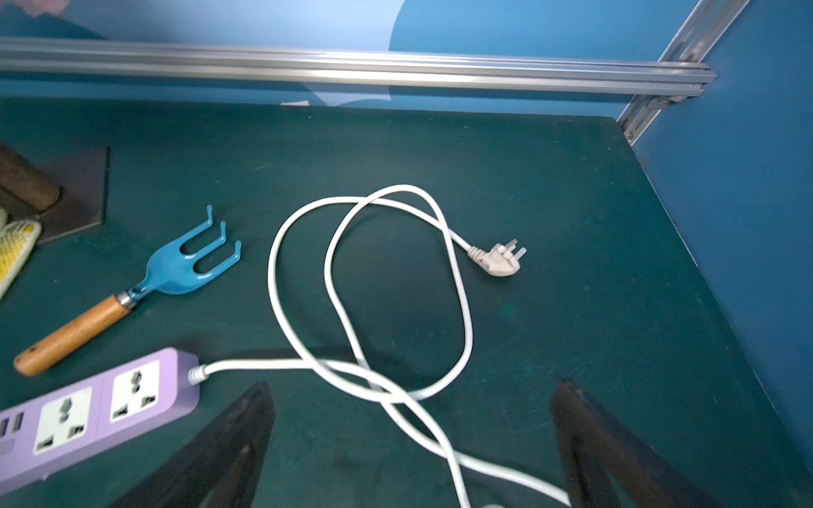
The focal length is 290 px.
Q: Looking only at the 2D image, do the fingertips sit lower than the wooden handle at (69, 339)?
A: Yes.
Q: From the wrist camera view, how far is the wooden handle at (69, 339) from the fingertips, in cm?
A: 36.7 centimeters.
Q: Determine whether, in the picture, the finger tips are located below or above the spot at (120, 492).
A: Above.
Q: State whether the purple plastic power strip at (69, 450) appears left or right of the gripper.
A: Left.
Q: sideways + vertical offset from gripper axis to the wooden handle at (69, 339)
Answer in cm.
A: Left by 32.1 centimeters, down by 11.4 centimeters.
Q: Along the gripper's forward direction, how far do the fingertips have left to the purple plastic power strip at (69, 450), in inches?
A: 2.5 inches.
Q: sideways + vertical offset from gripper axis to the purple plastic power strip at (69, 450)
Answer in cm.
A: Left by 26.1 centimeters, down by 14.8 centimeters.
